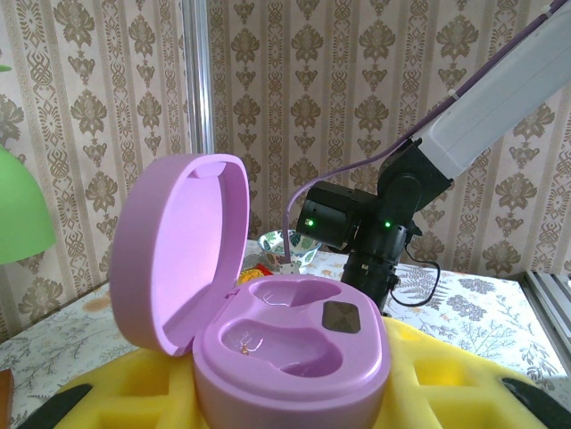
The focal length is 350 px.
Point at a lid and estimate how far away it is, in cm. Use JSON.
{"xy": [179, 251], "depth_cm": 7.9}
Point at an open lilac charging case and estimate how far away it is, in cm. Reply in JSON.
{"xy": [294, 353], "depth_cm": 7.2}
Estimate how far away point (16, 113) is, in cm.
46.9
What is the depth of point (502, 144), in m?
0.638
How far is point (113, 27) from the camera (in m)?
0.596
